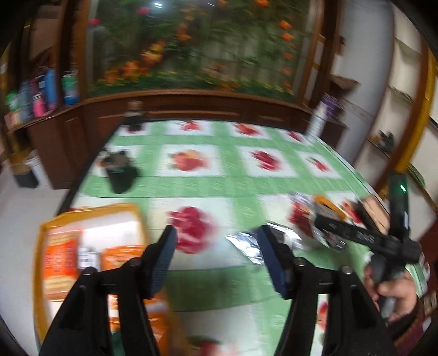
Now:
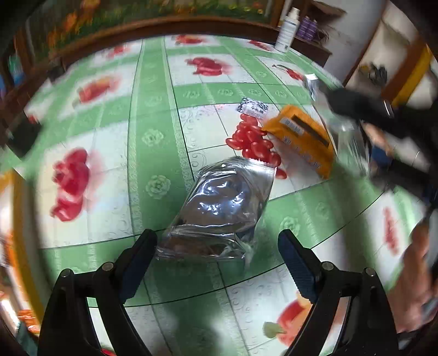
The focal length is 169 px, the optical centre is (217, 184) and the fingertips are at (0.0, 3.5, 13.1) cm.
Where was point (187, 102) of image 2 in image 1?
[261, 190]
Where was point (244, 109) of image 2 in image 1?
[294, 199]
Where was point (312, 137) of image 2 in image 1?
[333, 217]
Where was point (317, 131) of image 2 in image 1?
[335, 212]
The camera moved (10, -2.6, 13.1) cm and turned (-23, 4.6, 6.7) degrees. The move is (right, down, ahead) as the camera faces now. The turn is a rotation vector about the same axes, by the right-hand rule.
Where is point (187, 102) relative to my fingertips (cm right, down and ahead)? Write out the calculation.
Match in image 1: (261, 190)
Lens distortion: too large to triangulate
Depth ≈ 19.8 cm
Right of the camera ≈ -3.9 cm
Down from the camera ≈ -10.6 cm
Offset = (right, down, depth) - fingertips = (-3.9, -10.6, 19.8) - (0.0, 3.5, 13.1) = (-3.9, -14.1, 6.7) cm
Between the fingers? no
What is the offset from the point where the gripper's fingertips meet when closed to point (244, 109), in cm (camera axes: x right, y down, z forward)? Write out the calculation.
Match in image 1: (294, 199)
Lens distortion: too large to triangulate
Depth ≈ 19.5 cm
Right of the camera ≈ 3.3 cm
Down from the camera ≈ -9.3 cm
Offset = (right, down, depth) - fingertips = (3.3, -9.3, 19.5) - (0.0, 3.5, 13.1) = (3.3, -12.8, 6.4) cm
Between the fingers? no
